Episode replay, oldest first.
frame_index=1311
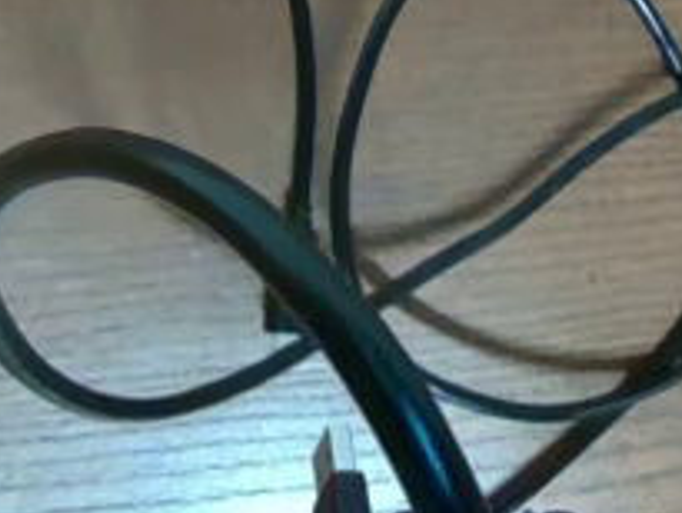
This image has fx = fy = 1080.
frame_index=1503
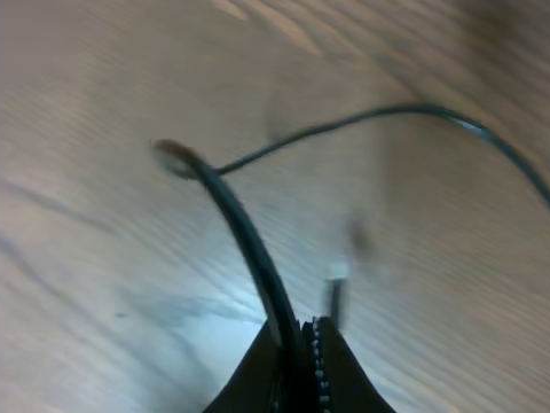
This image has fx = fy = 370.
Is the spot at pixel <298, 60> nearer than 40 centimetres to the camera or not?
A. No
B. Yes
B

